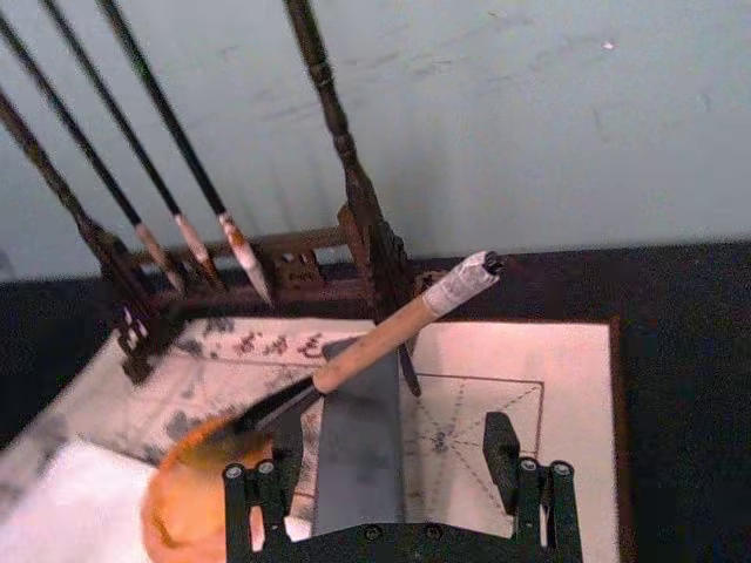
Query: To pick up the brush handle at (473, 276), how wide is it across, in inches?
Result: 0.5 inches.
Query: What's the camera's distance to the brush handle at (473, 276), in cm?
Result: 18.8 centimetres.
